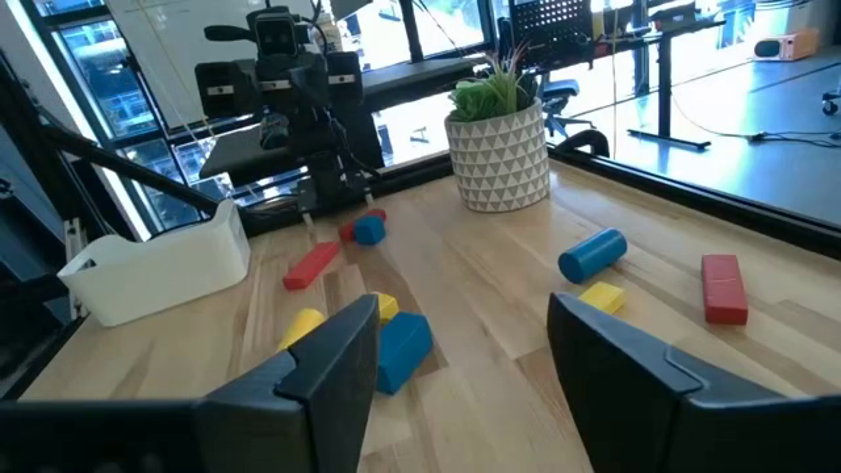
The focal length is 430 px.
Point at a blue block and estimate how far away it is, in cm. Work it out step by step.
Pixel: (408, 334)
Edges: (403, 384), (407, 313)
Size in the image = √((407 - 403)² + (384 - 313)²) = 71 px
Actual size ≈ 5.6 cm
Depth = focal length · actual size / size in the image = 430 · 5.6 / 71 = 33.9 cm
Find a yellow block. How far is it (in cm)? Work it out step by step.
Pixel: (602, 296)
Edges: (589, 287), (622, 305)
Size in the image = √((622 - 589)² + (305 - 287)²) = 38 px
Actual size ≈ 2.9 cm
Depth = focal length · actual size / size in the image = 430 · 2.9 / 38 = 32.8 cm
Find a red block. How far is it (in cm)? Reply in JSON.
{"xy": [726, 300], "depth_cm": 31.0}
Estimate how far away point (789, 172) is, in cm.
200.2
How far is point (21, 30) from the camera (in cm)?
208.1
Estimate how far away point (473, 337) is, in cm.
36.3
